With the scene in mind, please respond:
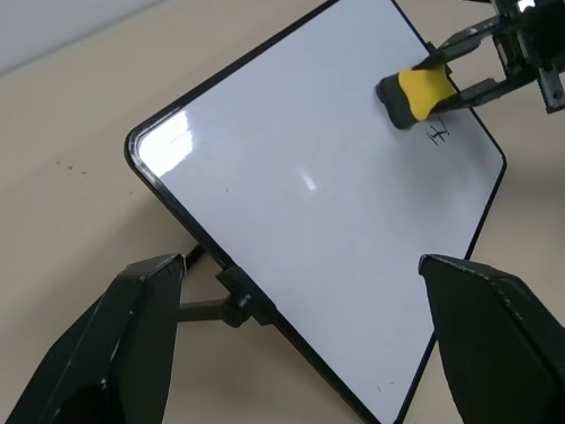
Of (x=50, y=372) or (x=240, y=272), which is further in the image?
(x=240, y=272)

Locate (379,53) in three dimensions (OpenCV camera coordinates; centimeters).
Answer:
(6.7, -11.0, 31.2)

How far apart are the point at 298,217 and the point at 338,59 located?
0.116m

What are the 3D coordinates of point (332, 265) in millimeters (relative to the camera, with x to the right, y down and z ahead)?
(26, 29, 235)

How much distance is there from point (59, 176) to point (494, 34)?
34.3 centimetres

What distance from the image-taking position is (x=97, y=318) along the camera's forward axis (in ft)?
0.220

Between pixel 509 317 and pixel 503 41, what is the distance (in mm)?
274

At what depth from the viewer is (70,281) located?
0.289 meters

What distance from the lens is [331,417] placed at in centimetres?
22.5

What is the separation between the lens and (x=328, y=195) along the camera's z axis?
24.7 cm

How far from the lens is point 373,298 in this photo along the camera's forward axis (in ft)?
0.804

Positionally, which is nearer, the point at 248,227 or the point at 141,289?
the point at 141,289

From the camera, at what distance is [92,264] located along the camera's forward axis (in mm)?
299

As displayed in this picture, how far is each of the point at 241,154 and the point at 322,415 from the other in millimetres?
140

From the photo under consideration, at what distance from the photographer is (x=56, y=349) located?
2.49 inches

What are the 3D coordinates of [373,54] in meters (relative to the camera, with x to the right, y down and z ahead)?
(0.061, -0.107, 0.307)

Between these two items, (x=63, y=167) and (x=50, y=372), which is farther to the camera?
(x=63, y=167)

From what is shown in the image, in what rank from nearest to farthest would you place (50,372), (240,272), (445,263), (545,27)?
(50,372), (445,263), (240,272), (545,27)

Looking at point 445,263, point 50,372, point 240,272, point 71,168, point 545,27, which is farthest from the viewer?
point 71,168

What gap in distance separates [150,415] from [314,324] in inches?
5.99

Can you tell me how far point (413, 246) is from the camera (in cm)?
27.6

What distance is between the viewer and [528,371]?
0.065 meters

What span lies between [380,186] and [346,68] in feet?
0.260
